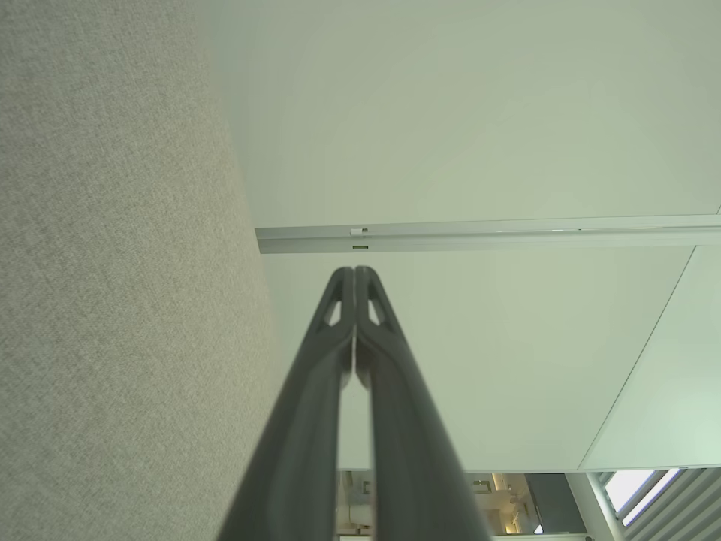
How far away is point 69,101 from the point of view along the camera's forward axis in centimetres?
16.8

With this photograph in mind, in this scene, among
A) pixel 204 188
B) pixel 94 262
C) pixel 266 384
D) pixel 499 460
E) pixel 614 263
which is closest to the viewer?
pixel 94 262

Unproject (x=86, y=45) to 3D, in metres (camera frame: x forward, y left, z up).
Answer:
(0.178, 0.145, 0.120)

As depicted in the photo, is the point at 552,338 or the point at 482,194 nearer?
the point at 482,194

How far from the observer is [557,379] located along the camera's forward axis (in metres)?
1.10

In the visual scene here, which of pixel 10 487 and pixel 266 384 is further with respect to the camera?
pixel 266 384

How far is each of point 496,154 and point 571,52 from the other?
0.666ft

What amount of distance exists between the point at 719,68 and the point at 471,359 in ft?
2.66

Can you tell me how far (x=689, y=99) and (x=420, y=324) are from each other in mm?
713

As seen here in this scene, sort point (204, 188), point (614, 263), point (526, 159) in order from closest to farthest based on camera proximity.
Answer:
1. point (204, 188)
2. point (526, 159)
3. point (614, 263)

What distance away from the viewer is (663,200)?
78.7 cm

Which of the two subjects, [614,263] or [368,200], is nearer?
[368,200]

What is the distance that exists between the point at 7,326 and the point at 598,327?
3.775 ft

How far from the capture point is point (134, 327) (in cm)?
21.6

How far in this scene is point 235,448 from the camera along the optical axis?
0.36 m

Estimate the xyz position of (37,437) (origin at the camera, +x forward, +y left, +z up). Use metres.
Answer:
(0.153, 0.143, -0.075)

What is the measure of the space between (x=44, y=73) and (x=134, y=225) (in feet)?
0.29

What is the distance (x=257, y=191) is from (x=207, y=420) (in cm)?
54.3

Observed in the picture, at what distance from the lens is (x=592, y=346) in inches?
40.28

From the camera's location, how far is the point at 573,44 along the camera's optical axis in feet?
2.03

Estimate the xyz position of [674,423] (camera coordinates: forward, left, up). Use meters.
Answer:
(1.209, -1.022, -0.497)

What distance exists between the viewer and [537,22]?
0.60 metres

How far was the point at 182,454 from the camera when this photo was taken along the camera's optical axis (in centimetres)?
26.5
